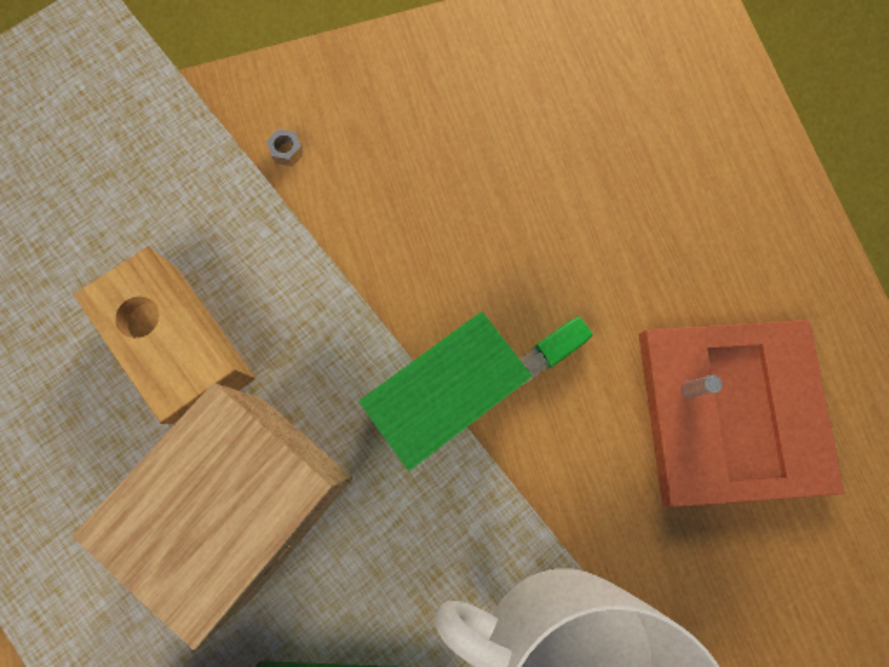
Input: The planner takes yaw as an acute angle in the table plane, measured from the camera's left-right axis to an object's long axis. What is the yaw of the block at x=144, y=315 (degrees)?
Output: 52 deg
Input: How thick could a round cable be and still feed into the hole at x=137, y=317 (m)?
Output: 0.019 m
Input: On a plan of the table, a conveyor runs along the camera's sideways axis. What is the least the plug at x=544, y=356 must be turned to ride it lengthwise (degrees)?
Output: 35 deg
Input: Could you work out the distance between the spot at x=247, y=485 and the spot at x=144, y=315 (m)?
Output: 0.110 m
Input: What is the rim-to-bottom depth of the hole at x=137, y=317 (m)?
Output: 0.011 m
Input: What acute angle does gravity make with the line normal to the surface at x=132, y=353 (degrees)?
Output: 0 deg
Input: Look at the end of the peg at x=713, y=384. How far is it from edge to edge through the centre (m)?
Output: 0.008 m
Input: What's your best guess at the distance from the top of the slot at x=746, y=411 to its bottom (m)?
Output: 0.004 m
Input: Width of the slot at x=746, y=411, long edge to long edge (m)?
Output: 0.029 m
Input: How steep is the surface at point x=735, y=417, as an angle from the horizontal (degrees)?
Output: 0 deg
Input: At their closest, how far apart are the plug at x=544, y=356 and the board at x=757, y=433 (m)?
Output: 0.028 m
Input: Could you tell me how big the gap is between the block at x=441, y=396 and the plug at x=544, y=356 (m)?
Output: 0.006 m
